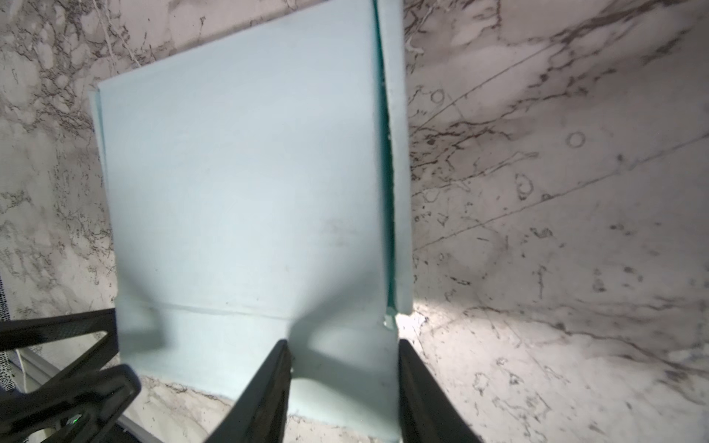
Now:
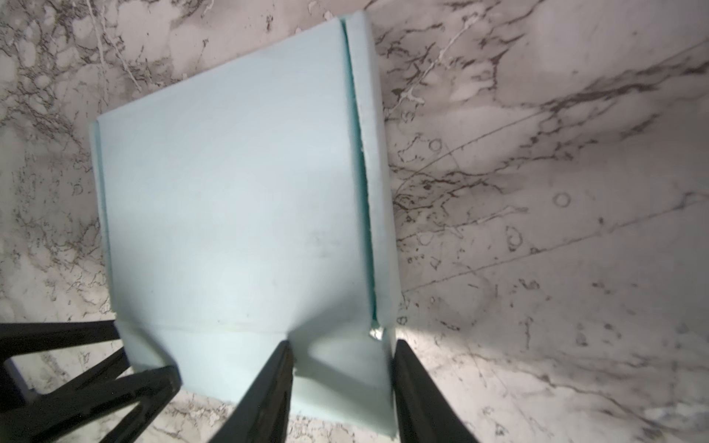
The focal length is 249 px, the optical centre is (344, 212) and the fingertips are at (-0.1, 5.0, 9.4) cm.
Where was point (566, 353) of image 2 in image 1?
[582, 300]
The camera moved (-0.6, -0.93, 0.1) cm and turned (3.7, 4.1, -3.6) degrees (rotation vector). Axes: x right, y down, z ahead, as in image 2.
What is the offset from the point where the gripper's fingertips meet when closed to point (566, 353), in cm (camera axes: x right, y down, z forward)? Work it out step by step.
In image 1: (582, 300)
Lens distortion: small, but non-square pixels can throw off triangulation
Depth: about 10.2 cm
Right of the camera: about 9.1 cm
Down from the camera: about 5.4 cm
Offset = (right, down, depth) - fingertips = (9.1, 5.4, 10.2) - (-0.1, 5.0, 9.4) = (9.2, 0.4, 0.8) cm
Would closing now pinch that exact spot? no
